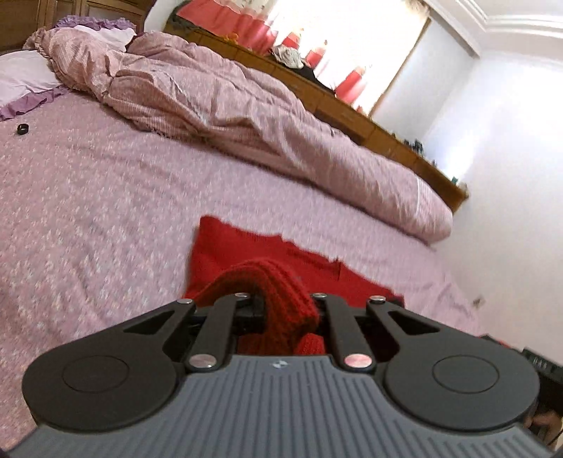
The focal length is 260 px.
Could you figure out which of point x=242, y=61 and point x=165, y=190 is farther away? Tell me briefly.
Point x=242, y=61.
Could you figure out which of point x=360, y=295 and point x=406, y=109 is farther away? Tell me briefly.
Point x=406, y=109.
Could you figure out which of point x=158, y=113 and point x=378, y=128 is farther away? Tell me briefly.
Point x=378, y=128.
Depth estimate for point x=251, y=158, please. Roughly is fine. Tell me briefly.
Maybe 73 centimetres.
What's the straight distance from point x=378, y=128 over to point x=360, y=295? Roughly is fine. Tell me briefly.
About 231 centimetres apart.
